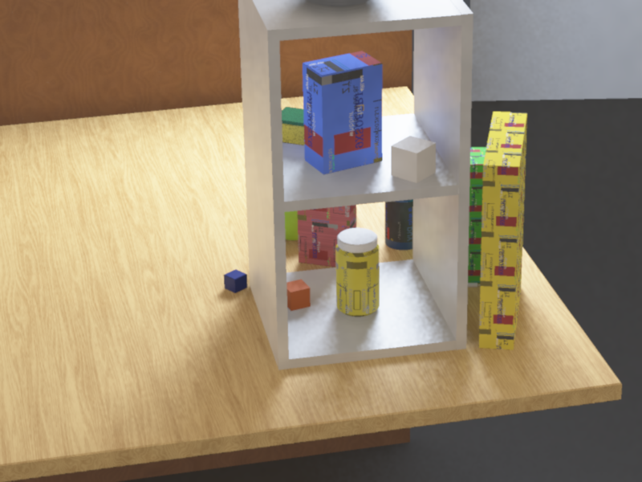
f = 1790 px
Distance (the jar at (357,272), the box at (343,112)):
0.3 m
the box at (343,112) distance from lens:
2.7 m
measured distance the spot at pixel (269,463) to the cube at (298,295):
1.3 m
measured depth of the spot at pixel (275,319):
2.7 m
